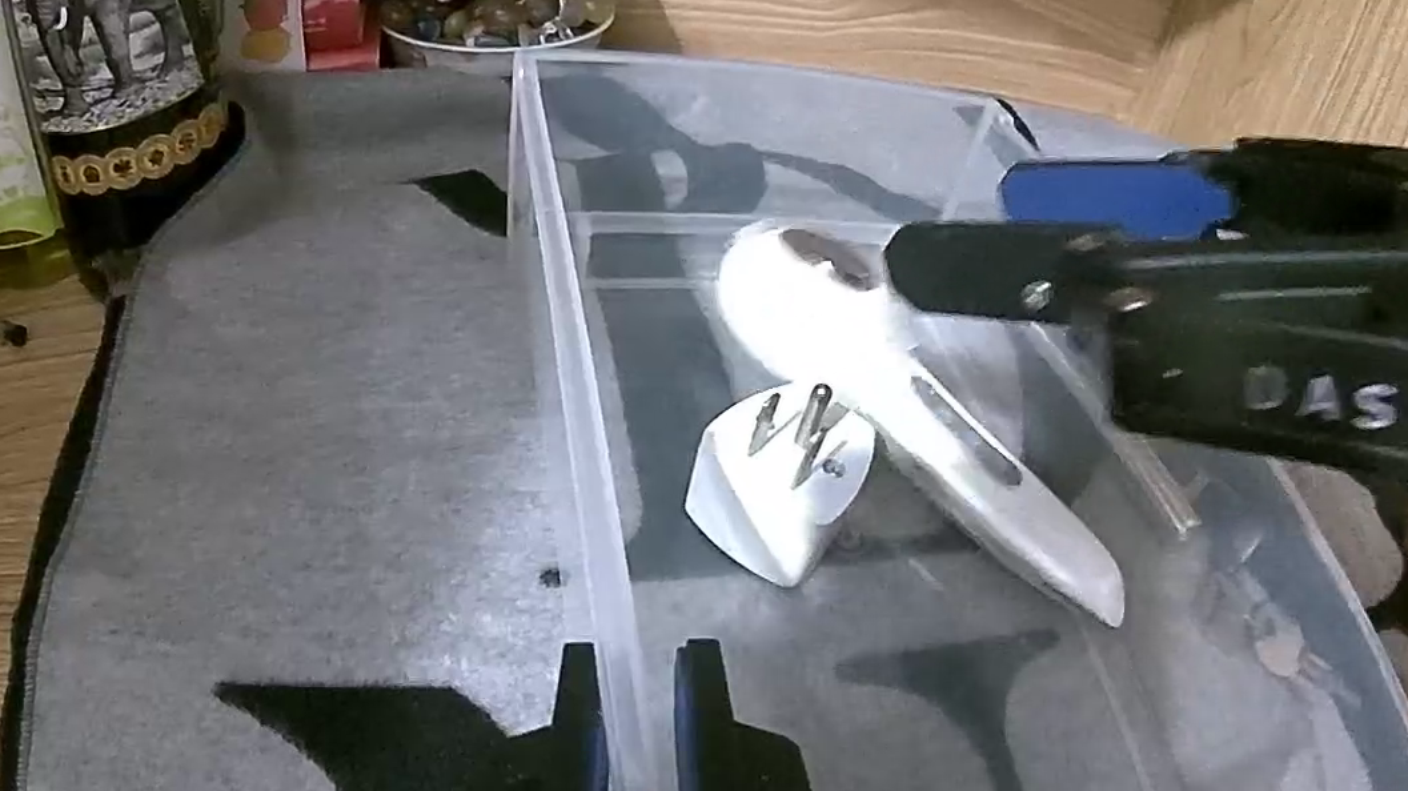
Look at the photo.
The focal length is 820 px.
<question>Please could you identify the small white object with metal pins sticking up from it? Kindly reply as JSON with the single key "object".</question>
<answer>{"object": "plug adapter"}</answer>
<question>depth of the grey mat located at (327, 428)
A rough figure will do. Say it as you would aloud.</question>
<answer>Twenty-one centimetres</answer>
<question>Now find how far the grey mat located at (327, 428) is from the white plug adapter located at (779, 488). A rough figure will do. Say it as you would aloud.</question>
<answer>Twelve centimetres</answer>
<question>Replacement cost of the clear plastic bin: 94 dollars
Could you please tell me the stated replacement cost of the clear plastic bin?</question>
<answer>The stated replacement cost of the clear plastic bin is 94 dollars.</answer>
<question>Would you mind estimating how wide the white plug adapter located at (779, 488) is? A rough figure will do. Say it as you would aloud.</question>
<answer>Four centimetres</answer>
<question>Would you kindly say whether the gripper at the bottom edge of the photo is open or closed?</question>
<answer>Open, with a gap between the fingers</answer>
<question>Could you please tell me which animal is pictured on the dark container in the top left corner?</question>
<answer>The dark container has a picture of an elephant on it.</answer>
